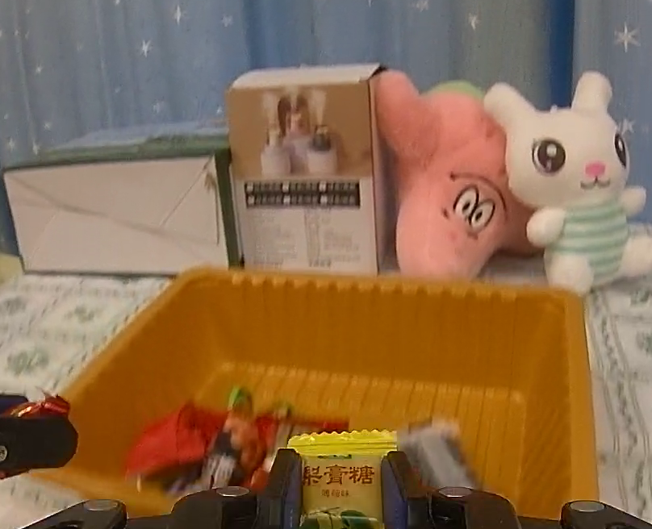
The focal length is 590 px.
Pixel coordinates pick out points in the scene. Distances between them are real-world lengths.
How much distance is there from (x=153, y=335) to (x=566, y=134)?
1.169ft

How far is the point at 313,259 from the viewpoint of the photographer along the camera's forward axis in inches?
22.77

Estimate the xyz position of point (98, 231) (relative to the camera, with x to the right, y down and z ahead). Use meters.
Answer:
(-0.237, -0.037, 0.601)

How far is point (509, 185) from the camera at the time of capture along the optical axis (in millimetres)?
518

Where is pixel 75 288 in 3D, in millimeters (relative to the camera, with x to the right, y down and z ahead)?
(-264, 21, 598)

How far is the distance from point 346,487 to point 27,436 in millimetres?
111

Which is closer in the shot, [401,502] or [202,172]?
[401,502]

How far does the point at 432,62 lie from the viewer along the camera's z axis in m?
0.750

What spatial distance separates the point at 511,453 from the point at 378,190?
0.289m

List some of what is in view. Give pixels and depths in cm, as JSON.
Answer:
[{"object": "yellow candy", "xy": [343, 502], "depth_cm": 13.0}, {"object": "orange tray", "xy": [383, 313], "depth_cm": 38.7}]

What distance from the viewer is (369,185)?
1.760 ft

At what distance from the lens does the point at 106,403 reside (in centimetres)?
32.6

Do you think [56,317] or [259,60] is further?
[259,60]

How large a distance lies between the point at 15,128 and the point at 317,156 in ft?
3.255

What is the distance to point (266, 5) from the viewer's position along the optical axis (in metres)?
0.874

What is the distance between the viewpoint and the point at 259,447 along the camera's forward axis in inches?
12.56

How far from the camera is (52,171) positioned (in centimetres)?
58.8
